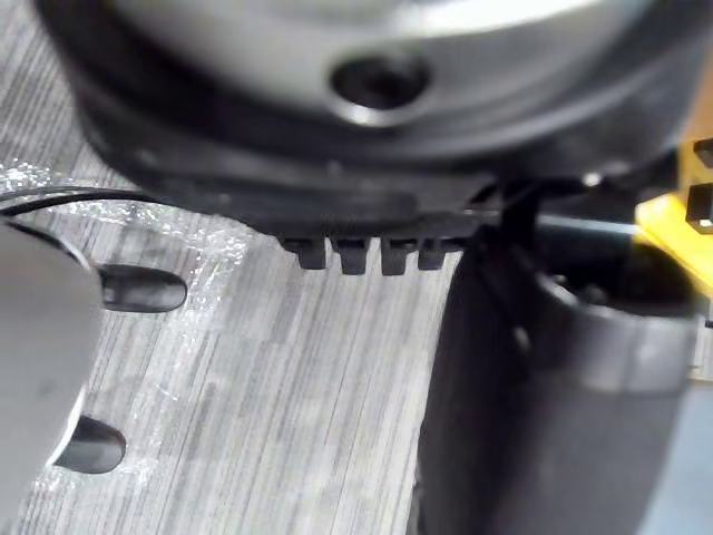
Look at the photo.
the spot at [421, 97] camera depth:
1.7 inches.
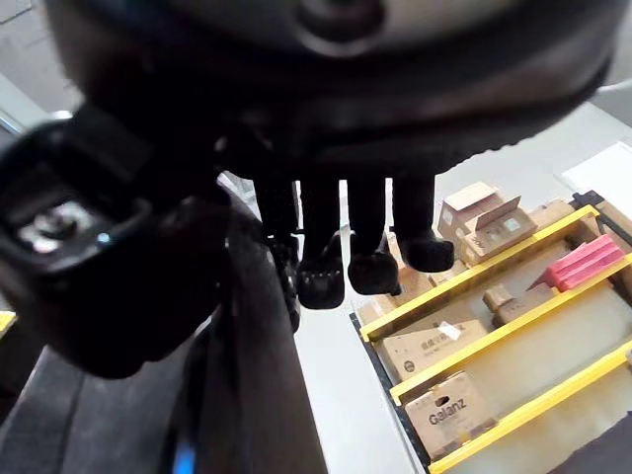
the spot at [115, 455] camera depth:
1.9 inches.
